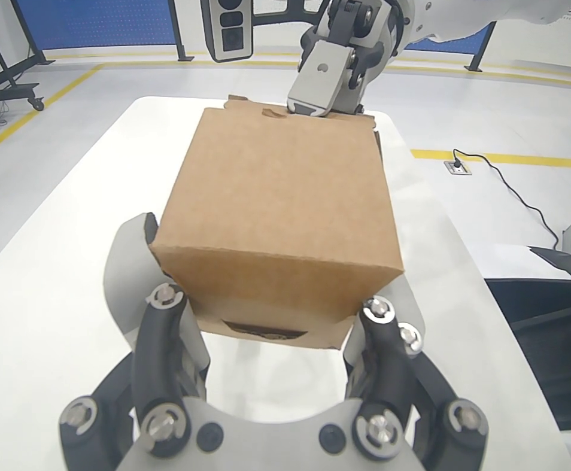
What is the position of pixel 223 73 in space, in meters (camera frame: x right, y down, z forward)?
(-0.554, -1.455, 2.516)

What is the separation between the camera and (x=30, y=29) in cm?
250.7

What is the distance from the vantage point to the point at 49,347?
0.25 m

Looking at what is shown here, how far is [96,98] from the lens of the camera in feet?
6.94

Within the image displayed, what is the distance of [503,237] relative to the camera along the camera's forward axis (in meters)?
1.27

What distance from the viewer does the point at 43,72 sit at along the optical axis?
8.287ft

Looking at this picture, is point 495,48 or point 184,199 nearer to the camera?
point 184,199

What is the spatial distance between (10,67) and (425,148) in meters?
3.59

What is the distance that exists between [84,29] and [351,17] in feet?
11.88

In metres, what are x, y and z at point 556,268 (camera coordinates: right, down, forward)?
(0.646, 0.078, 0.670)

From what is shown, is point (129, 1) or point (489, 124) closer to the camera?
point (489, 124)

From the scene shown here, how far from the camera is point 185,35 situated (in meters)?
2.63

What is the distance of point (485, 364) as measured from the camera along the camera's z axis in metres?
0.28

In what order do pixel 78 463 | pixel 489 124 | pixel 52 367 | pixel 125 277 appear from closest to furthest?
pixel 78 463
pixel 125 277
pixel 52 367
pixel 489 124

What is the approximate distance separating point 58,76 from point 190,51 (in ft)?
4.10

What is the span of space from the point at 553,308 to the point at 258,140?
0.84m

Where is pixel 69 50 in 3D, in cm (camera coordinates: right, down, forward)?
(-219.0, -188.5, 268.1)

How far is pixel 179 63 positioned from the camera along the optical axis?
8.893ft

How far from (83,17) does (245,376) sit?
3639 mm

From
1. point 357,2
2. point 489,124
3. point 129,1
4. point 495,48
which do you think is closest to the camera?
point 357,2

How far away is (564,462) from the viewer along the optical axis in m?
0.22

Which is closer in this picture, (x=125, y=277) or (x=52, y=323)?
(x=125, y=277)

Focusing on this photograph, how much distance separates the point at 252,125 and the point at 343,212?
5.2cm
